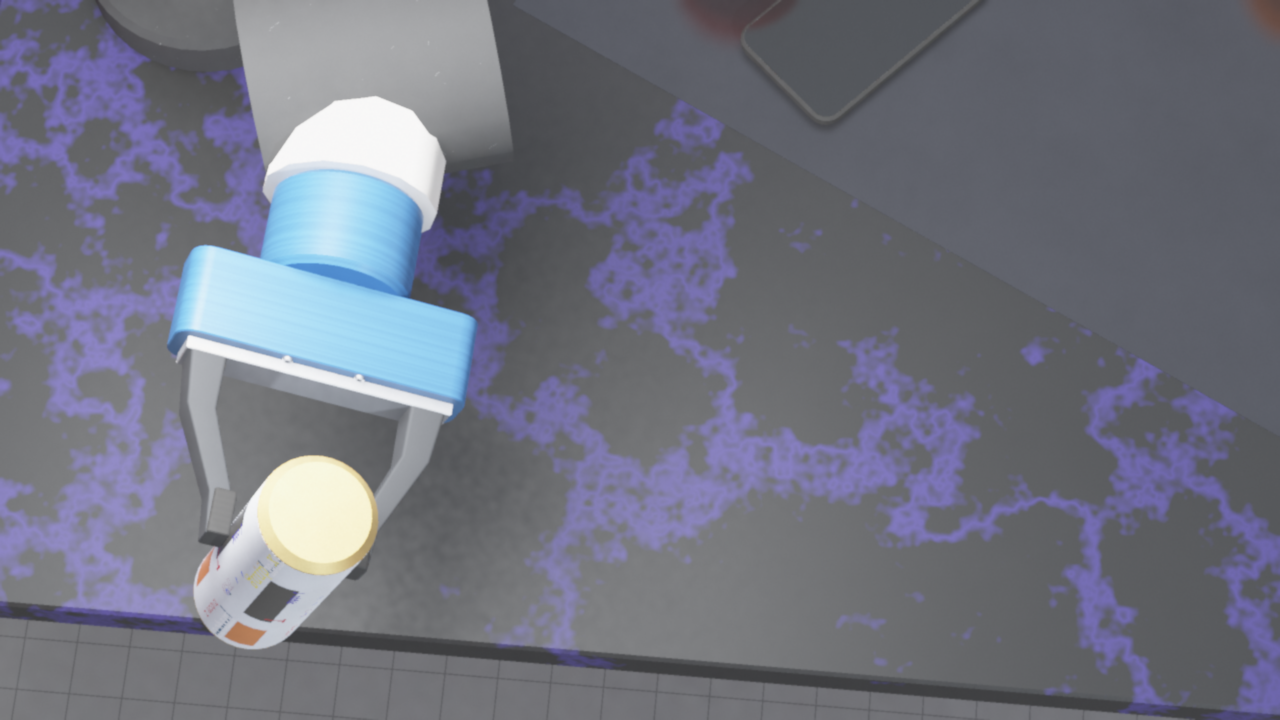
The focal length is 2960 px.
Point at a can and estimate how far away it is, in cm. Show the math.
Location: (286, 552)
Edges: (241, 512), (328, 593)
Size in the image = √((328 − 241)² + (593 − 512)²) = 119 px
Real size ≈ 5.1 cm
Depth = focal length × real size ÷ size in the image = 2960 × 5.1 ÷ 119 = 126.9 cm
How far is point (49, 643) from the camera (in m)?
2.170
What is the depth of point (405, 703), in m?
2.153
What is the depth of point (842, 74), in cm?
165.0
